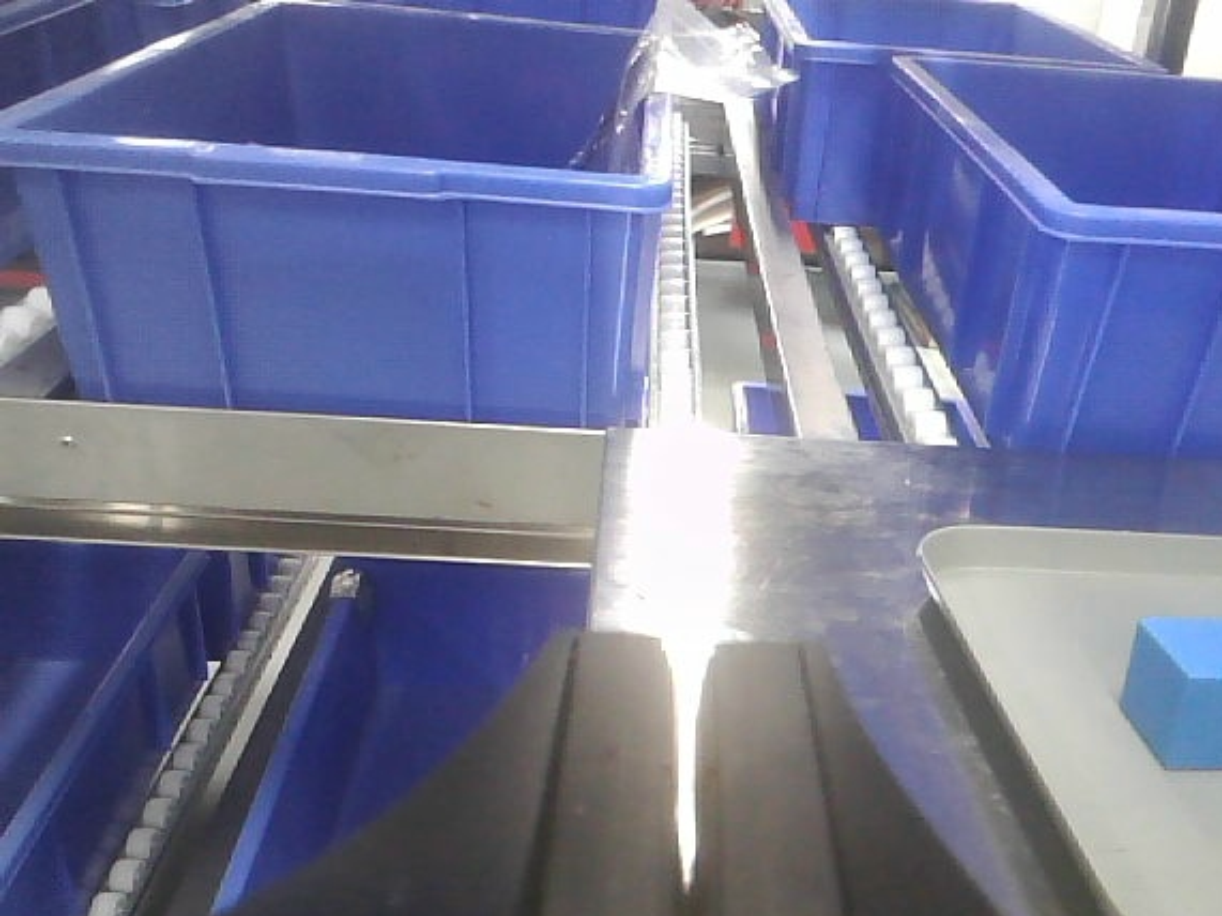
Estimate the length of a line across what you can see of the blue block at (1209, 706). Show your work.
Real size ≈ 4.9 cm
Opposite edges: (1209, 617), (1209, 769)
Apparent size = 769 - 617 = 152 px
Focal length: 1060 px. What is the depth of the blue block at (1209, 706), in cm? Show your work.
Depth = focal length · real size / apparent size = 1060 · 4.9 / 152 = 34.2 cm
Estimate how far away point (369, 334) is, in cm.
57.6
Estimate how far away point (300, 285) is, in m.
0.557
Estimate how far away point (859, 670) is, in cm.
38.7
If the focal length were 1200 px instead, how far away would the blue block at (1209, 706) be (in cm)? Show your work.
Depth = focal length · real size / apparent size = 1200 · 4.9 / 152 = 38.7 cm
